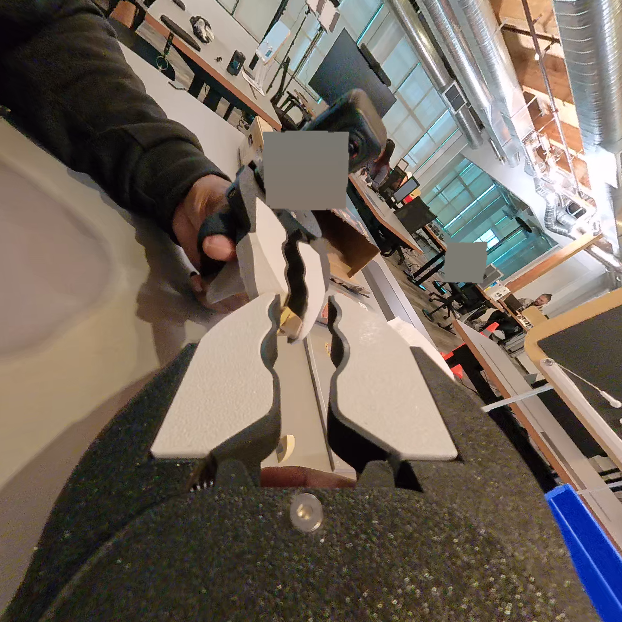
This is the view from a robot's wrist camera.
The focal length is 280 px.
please estimate depth for the surface at (576, 51)
(in centimetres) 255cm or so.
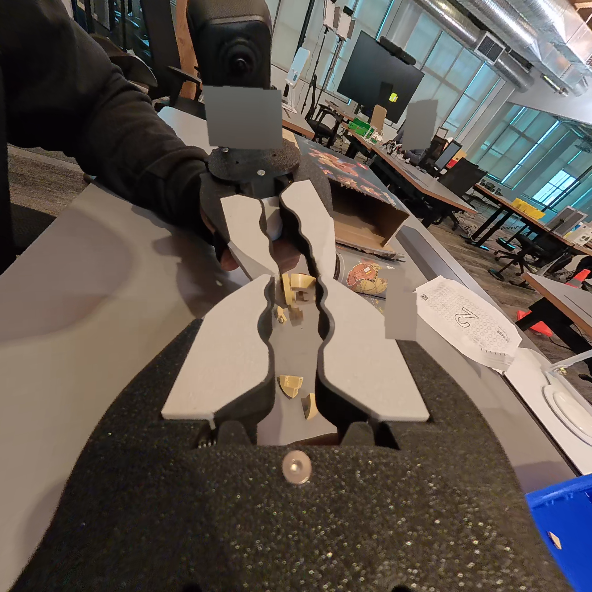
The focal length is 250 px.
please estimate depth for the surface at (311, 479)
(in centimetres) 5cm or so.
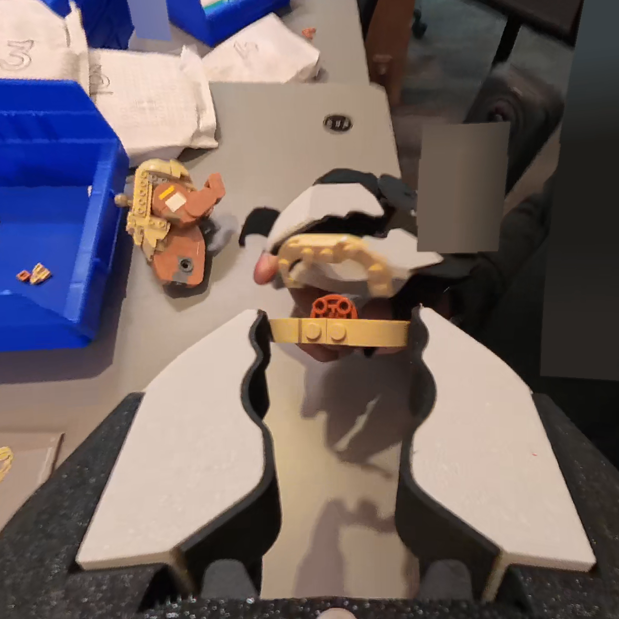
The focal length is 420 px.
please estimate depth for the surface at (43, 430)
(in centimetres) 33cm or so.
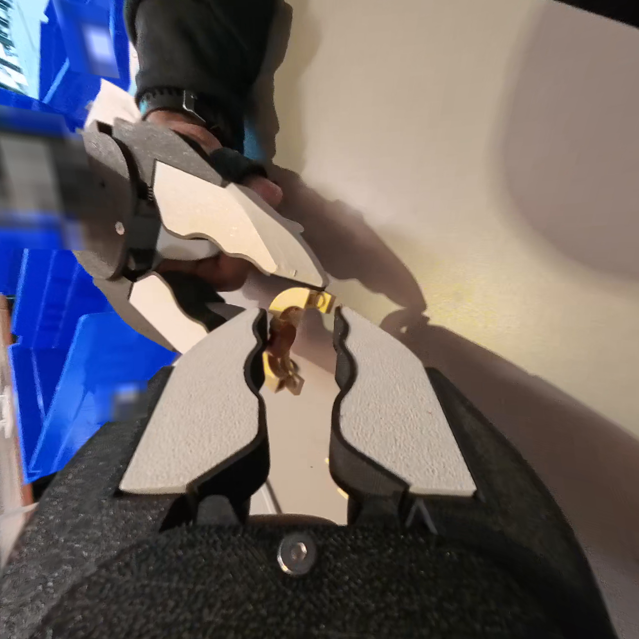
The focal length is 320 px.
please estimate depth for the surface at (378, 375)
(in centimetres) 9cm or so.
